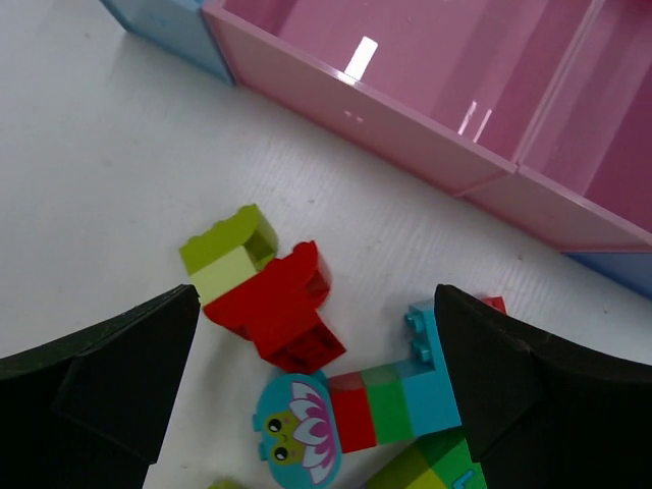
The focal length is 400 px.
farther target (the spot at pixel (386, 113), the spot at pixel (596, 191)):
the spot at pixel (596, 191)
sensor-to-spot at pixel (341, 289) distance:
241 mm
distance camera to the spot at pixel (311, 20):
239 mm
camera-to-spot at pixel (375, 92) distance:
169 mm
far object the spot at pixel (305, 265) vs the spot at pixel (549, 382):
the spot at pixel (305, 265)
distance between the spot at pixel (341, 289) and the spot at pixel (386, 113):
107 mm
